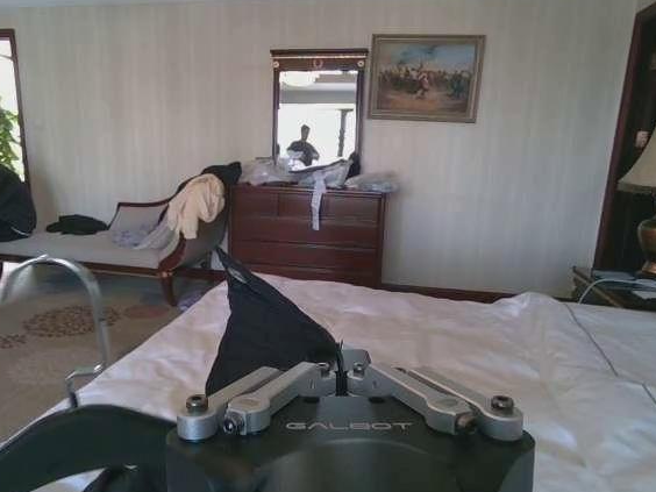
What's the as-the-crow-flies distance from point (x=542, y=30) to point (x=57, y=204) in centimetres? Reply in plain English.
Point (x=57, y=204) lies at a distance from point (x=542, y=30) of about 433 cm.
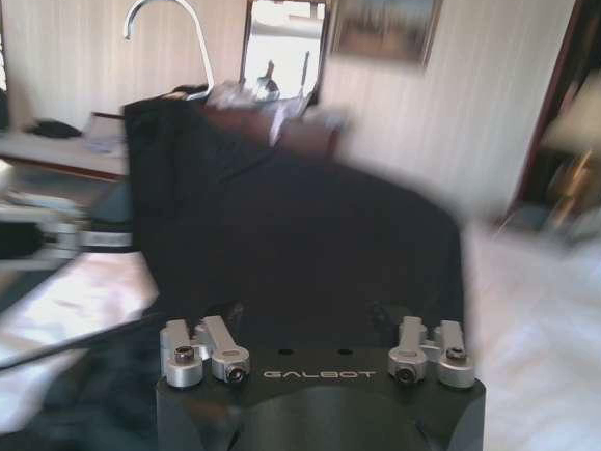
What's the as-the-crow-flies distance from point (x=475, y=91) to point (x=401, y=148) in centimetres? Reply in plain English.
Point (x=401, y=148) lies at a distance from point (x=475, y=91) of about 75 cm.
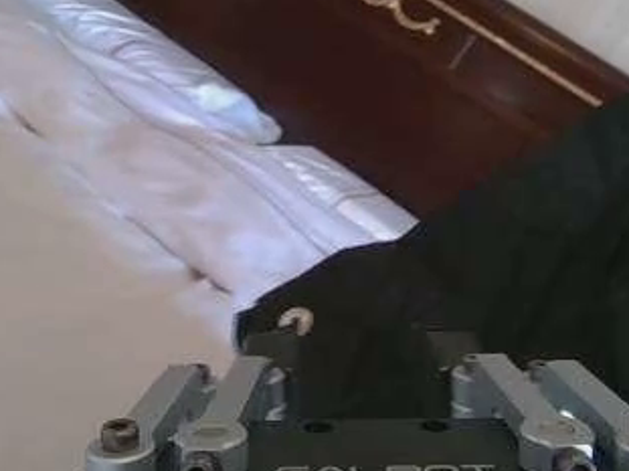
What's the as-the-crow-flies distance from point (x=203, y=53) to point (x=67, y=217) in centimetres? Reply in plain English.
Point (x=67, y=217) lies at a distance from point (x=203, y=53) of about 135 cm.
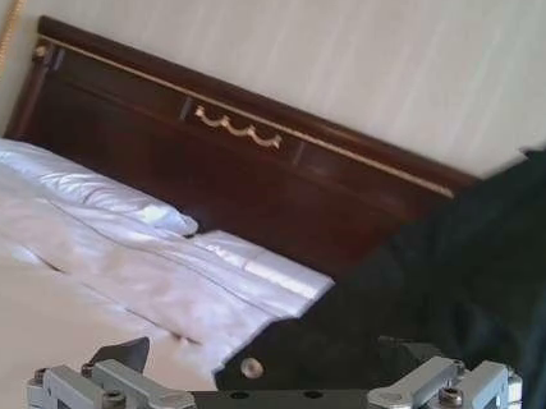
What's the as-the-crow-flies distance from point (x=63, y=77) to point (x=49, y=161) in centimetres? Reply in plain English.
Point (x=49, y=161) lies at a distance from point (x=63, y=77) of about 48 cm.
